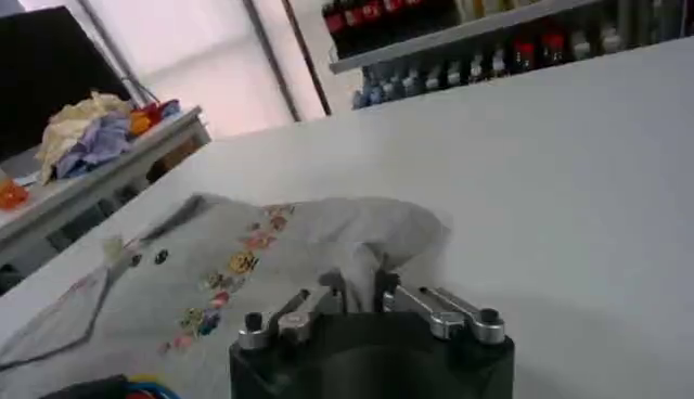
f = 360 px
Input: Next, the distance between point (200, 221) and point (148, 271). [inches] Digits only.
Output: 2.7
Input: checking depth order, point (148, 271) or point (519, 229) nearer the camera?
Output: point (519, 229)
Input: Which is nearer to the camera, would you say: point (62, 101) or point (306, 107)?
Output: point (62, 101)
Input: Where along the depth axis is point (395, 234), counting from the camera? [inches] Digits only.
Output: 9.9
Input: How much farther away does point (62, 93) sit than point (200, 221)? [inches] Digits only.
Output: 29.9
